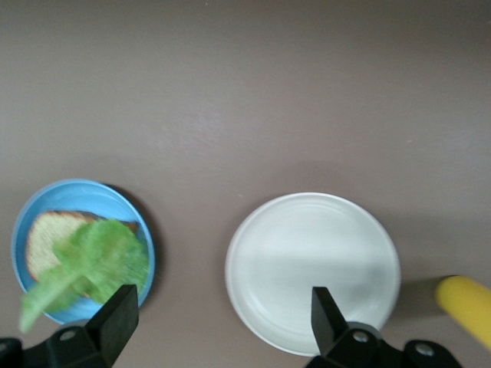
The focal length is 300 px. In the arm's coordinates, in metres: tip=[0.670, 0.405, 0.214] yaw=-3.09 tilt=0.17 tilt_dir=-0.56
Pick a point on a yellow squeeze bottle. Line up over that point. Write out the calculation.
Yellow squeeze bottle: at (462, 297)
Where the gripper would land: (260, 231)
Offset right in the picture ≈ 0.220 m
Offset up in the picture ≈ -0.067 m
Picture right, in the arm's axes = (cos(yaw), sin(yaw)) = (cos(-3.09), sin(-3.09)) = (-0.999, -0.052)
Picture up, in the arm's axes = (-sin(yaw), cos(yaw)) = (0.052, -0.999)
Move = offset right × picture right + offset up × picture up = 0.220 × (-0.999, -0.052) + (-0.067) × (0.052, -0.999) = (-0.223, 0.055) m
New position = tip + move = (0.670, 0.405) + (-0.223, 0.055) = (0.447, 0.460) m
Length of the move = √((-0.223)² + 0.055²) = 0.230 m
Lined up before moving (within 0.02 m)? 0.230 ≥ 0.02, so no
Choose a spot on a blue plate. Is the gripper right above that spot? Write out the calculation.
Blue plate: at (72, 195)
Where the gripper would land: (260, 231)
Offset right in the picture ≈ -0.247 m
Offset up in the picture ≈ 0.047 m
Picture right, in the arm's axes = (cos(yaw), sin(yaw)) = (cos(-3.09), sin(-3.09)) = (-0.999, -0.052)
Picture up, in the arm's axes = (-sin(yaw), cos(yaw)) = (0.052, -0.999)
Move = offset right × picture right + offset up × picture up = -0.247 × (-0.999, -0.052) + 0.047 × (0.052, -0.999) = (0.249, -0.034) m
New position = tip + move = (0.670, 0.405) + (0.249, -0.034) = (0.919, 0.371) m
Length of the move = √(0.249² + (-0.034)²) = 0.251 m
Lined up (within 0.02 m)? 0.251 ≥ 0.02, so no
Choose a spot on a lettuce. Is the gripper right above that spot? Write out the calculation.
Lettuce: at (103, 257)
Where the gripper would land: (260, 231)
Offset right in the picture ≈ -0.190 m
Offset up in the picture ≈ -0.028 m
Picture right, in the arm's axes = (cos(yaw), sin(yaw)) = (cos(-3.09), sin(-3.09)) = (-0.999, -0.052)
Picture up, in the arm's axes = (-sin(yaw), cos(yaw)) = (0.052, -0.999)
Move = offset right × picture right + offset up × picture up = -0.190 × (-0.999, -0.052) + (-0.028) × (0.052, -0.999) = (0.188, 0.038) m
New position = tip + move = (0.670, 0.405) + (0.188, 0.038) = (0.858, 0.443) m
Length of the move = √(0.188² + 0.038²) = 0.192 m
Lined up (within 0.02 m)? 0.192 ≥ 0.02, so no
